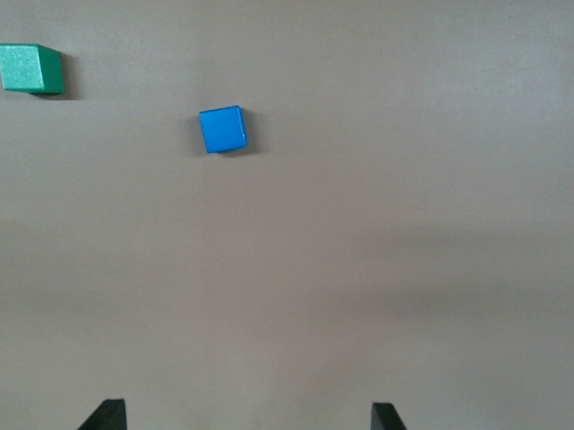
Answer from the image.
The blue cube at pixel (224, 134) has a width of 5.0 cm.
